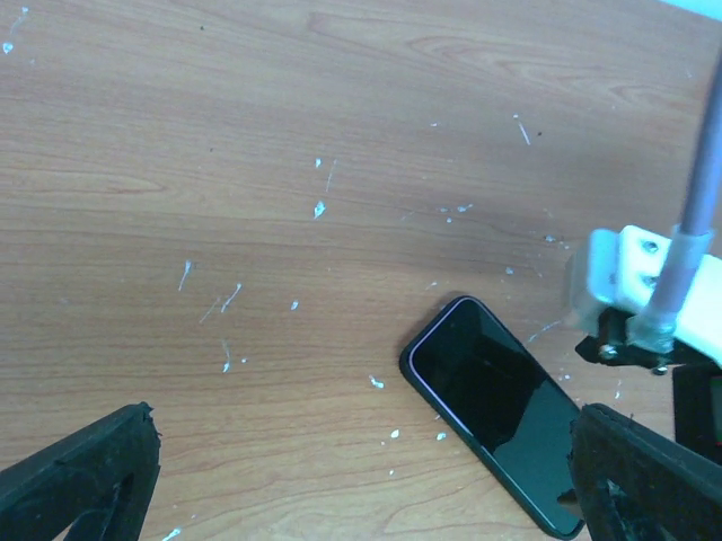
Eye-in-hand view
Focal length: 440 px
Does the gap between the lens and the spot at (229, 248) exceed 20 cm?
=> yes
What's the depth of the spot at (343, 60) in this frame?
=> roughly 36.2 cm
What is the depth value of the spot at (424, 46)?
=> roughly 40.0 cm
What depth would a depth sensor at the camera report for the spot at (419, 44)?
=> roughly 39.9 cm
The spot at (94, 392) is less than 51 cm from camera, true?
=> yes
Find the distance between the spot at (94, 392) and the spot at (419, 44).
=> roughly 37.3 cm
Which is closer to where the photo was taken from, the spot at (690, 121) or the spot at (18, 61)?
=> the spot at (18, 61)
